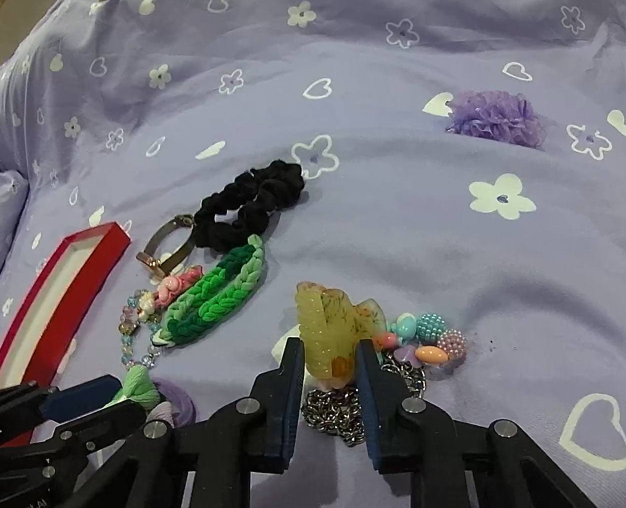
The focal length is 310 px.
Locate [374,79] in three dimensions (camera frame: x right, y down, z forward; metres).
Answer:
(0.067, -0.198, 0.302)

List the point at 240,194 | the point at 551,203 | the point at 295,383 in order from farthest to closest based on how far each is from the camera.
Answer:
the point at 240,194
the point at 551,203
the point at 295,383

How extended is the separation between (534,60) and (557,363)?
1.210ft

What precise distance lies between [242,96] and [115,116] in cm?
27.2

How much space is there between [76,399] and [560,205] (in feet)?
1.009

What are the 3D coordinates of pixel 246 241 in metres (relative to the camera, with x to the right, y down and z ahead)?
(-0.044, -0.009, 0.200)

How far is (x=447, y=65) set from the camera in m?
0.282

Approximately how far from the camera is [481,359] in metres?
0.112

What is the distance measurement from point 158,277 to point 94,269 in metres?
0.093

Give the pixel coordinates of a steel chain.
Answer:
[335, 412]

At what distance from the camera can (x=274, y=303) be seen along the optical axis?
17.0 cm

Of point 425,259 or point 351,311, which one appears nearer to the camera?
point 351,311

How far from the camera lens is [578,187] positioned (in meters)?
0.140

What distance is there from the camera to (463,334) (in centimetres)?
12.3

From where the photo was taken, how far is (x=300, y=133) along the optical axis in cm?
27.6

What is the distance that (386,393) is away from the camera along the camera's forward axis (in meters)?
0.084

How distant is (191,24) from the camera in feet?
1.199

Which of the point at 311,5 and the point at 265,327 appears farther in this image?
the point at 311,5
